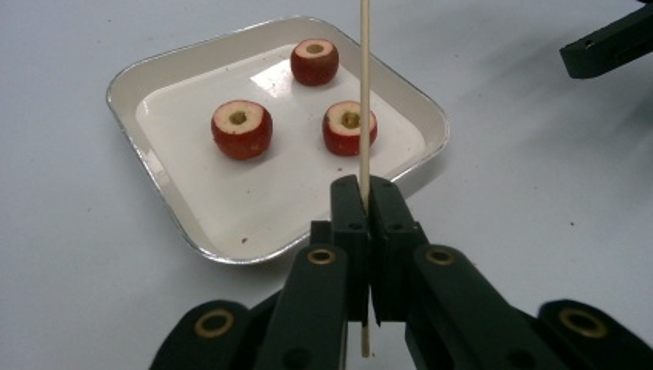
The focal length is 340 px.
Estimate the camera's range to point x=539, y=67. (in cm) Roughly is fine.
26 centimetres
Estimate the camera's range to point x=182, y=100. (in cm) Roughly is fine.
20 centimetres
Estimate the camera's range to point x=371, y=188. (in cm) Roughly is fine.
9 centimetres
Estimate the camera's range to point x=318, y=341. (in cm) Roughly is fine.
5 centimetres
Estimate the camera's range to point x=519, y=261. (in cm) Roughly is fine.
16 centimetres
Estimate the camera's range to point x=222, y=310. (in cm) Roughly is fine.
6 centimetres
